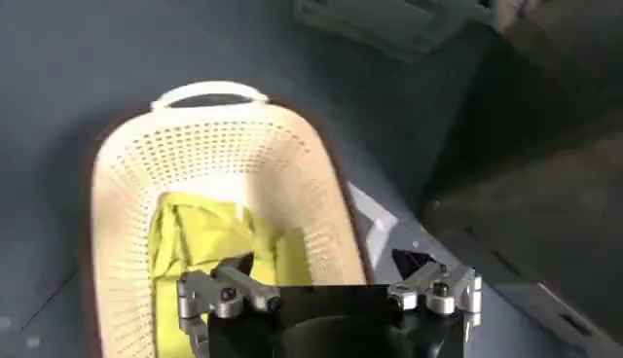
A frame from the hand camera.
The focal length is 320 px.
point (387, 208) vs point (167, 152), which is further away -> point (387, 208)
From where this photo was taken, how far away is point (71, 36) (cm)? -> 60.4 cm
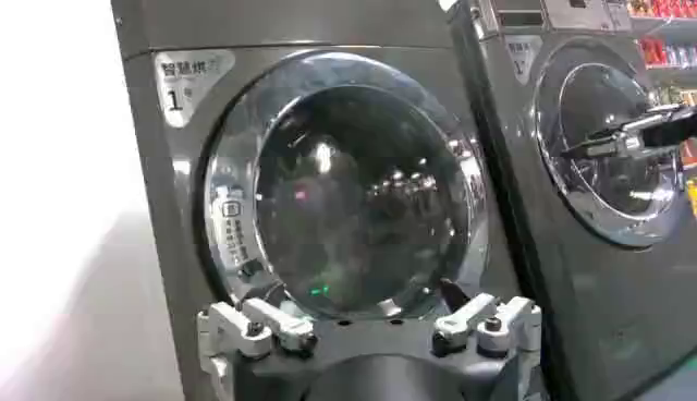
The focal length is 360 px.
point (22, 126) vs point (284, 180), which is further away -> point (22, 126)
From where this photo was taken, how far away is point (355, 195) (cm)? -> 69.0 cm
